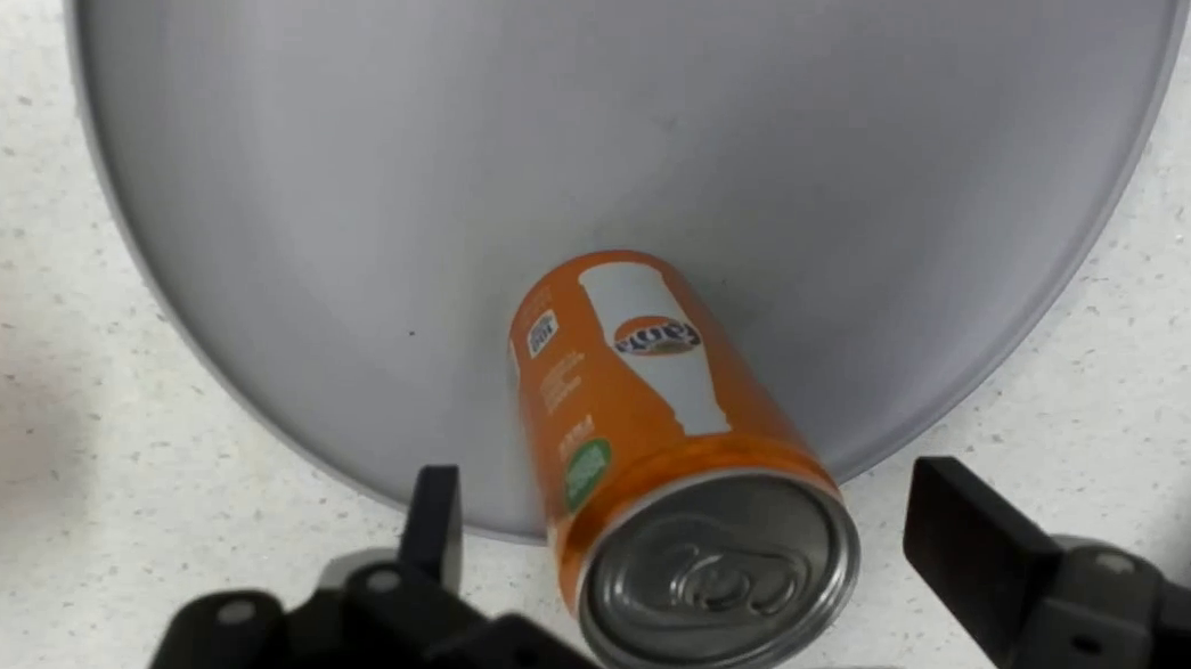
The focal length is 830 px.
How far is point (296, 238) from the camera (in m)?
0.217
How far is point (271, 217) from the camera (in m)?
0.213
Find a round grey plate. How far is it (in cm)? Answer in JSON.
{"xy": [863, 155], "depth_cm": 22.5}
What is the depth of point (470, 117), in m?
0.208
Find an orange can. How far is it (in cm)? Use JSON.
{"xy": [700, 531], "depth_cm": 15.2}
